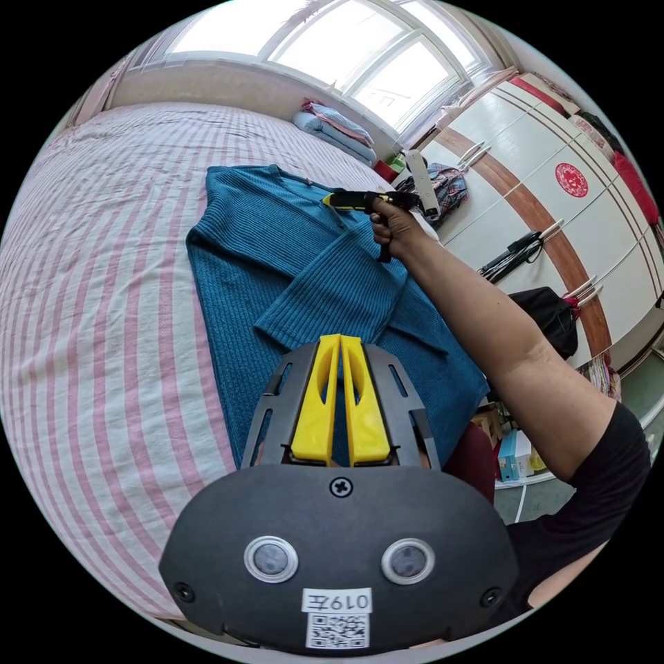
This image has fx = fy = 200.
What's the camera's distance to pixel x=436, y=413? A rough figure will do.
341 millimeters
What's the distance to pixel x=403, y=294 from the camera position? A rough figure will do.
492 millimeters
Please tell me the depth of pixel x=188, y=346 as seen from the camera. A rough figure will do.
188 millimeters
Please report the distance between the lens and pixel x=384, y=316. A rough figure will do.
381 millimeters
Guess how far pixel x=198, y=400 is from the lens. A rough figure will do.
171 millimeters
